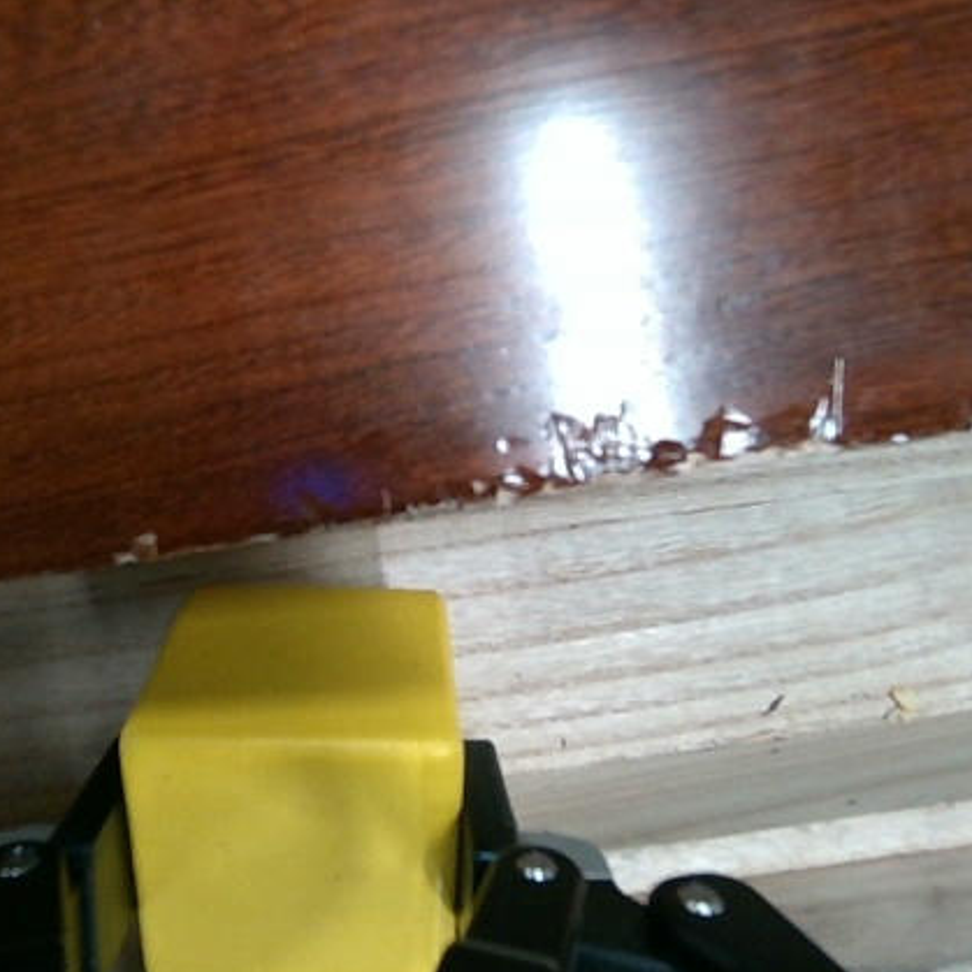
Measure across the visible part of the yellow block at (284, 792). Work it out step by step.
Physical size ≈ 4.9 cm
Endpoints: (127, 788), (461, 798)
Size in pixels = √((461 - 127)² + (798 - 788)²) = 334 px
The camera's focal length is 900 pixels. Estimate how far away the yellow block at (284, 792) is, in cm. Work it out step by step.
Depth = focal length × physical size / size in pixels = 900 × 4.9 / 334 = 13.2 cm
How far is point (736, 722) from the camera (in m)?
0.209
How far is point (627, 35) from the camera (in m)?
0.110
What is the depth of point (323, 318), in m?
0.112
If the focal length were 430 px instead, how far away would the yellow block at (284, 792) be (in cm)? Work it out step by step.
Depth = focal length × physical size / size in pixels = 430 × 4.9 / 334 = 6.3 cm
